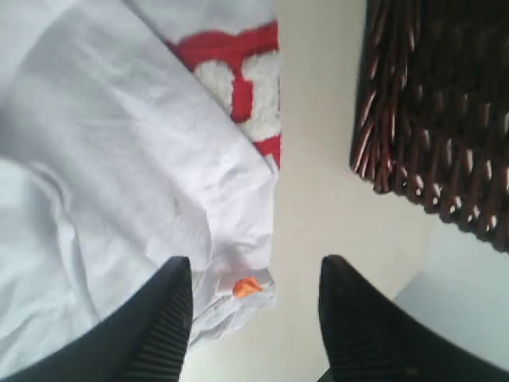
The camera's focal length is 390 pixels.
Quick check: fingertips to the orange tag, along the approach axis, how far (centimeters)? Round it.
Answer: 13 centimetres
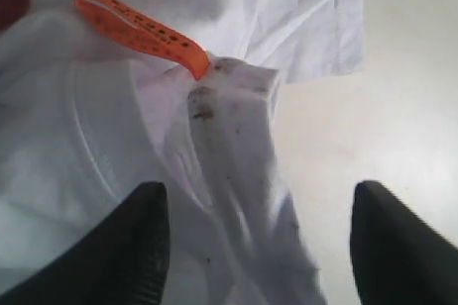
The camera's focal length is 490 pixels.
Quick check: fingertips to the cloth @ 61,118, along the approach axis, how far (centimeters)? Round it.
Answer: 4 centimetres
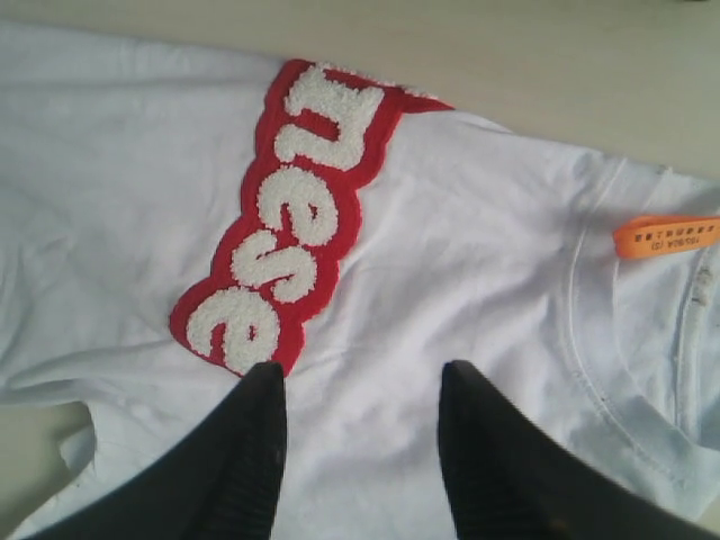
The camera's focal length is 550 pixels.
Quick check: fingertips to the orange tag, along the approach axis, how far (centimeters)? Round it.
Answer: 12 centimetres
